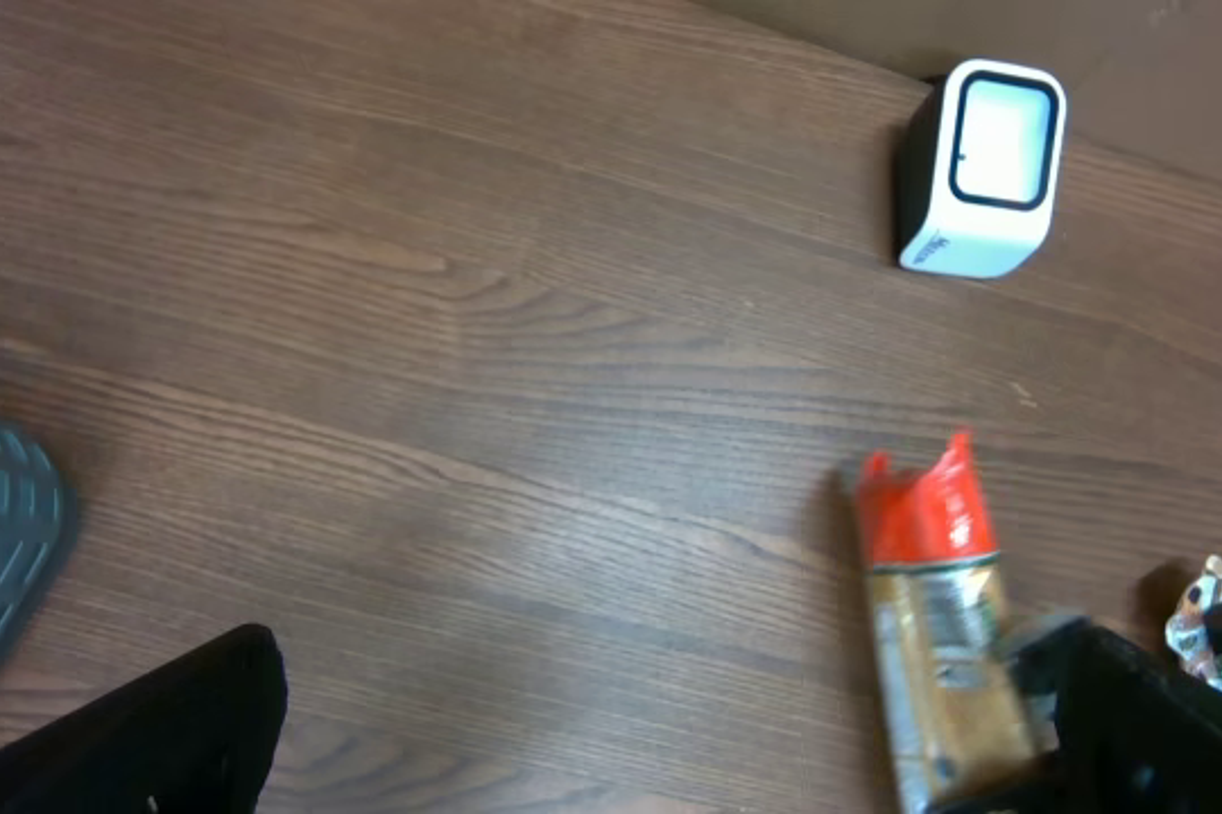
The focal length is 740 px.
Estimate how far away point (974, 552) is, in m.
0.373
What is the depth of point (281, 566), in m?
0.409
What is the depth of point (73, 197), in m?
0.432
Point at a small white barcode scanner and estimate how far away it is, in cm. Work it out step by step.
Location: (976, 166)
Endpoints: (962, 274), (990, 61)
Span in the image = sqrt((990 - 962)**2 + (274 - 61)**2) = 215 px
True span ~ 13.7 cm
Distance from the camera = focal length * true span / span in the image = 740 * 13.7 / 215 = 47.2 cm
